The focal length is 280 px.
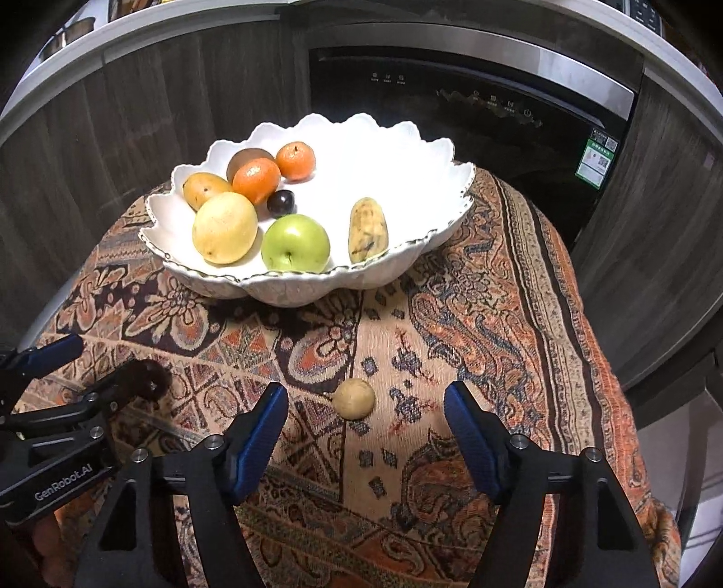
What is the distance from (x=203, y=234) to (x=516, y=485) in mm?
224

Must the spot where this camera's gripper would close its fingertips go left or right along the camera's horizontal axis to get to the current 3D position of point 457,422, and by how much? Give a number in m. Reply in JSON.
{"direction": "right", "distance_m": 0.032}

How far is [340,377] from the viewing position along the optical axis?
16.3 cm

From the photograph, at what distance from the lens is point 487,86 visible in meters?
0.28

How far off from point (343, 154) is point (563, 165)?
319 mm

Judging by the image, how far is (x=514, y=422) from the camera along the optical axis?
0.14 meters

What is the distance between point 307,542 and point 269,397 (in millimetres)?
84

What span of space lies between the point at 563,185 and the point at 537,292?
10.15 inches

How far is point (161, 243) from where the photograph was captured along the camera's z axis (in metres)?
0.16

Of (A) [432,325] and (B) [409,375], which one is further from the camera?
(A) [432,325]

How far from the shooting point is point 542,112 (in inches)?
10.16

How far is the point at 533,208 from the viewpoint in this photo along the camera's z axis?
0.29 metres

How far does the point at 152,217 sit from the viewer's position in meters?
0.17

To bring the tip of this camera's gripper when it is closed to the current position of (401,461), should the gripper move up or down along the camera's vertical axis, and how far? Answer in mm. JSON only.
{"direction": "down", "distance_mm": 43}

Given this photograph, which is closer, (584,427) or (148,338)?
(584,427)

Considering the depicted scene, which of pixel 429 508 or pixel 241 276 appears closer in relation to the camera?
pixel 429 508

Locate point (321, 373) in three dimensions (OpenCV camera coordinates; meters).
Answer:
(-0.026, 0.038, 0.164)

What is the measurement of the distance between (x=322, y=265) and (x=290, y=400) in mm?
88

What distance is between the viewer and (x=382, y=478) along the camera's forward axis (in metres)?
0.13

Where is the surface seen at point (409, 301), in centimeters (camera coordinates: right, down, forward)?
(3.1, -0.7, 19.8)

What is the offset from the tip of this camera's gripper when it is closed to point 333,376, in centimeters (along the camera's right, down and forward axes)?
(-2.0, 0.3, 3.4)

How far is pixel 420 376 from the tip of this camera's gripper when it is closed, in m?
0.05

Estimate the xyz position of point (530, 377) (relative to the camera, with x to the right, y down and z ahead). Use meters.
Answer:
(0.109, 0.044, 0.158)

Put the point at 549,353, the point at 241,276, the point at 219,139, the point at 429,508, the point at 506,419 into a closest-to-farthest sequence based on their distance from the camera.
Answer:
the point at 429,508
the point at 506,419
the point at 549,353
the point at 241,276
the point at 219,139

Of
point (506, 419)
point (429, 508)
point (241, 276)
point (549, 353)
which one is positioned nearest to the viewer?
point (429, 508)

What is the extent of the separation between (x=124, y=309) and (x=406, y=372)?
0.25 meters

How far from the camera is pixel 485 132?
1.120ft
